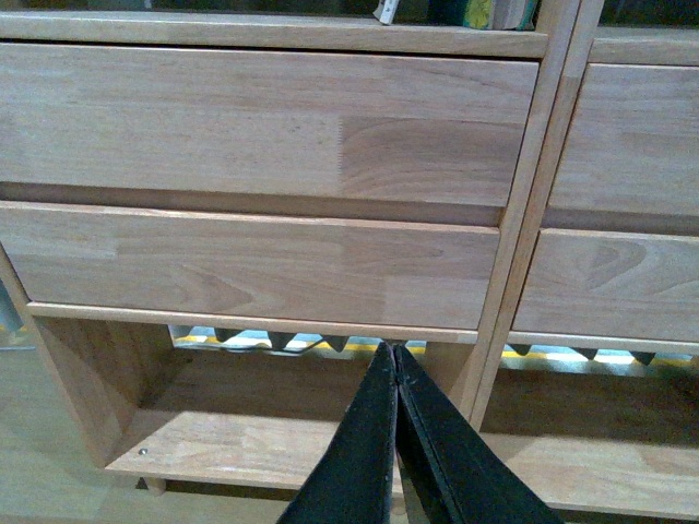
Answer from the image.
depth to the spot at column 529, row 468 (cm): 73.1
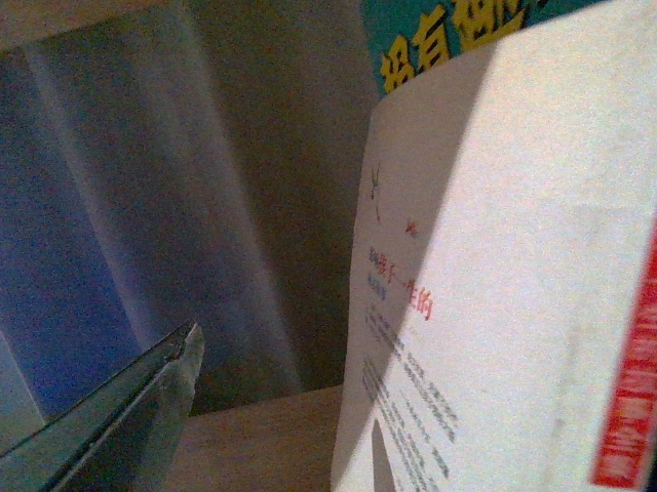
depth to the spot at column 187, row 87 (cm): 39.5
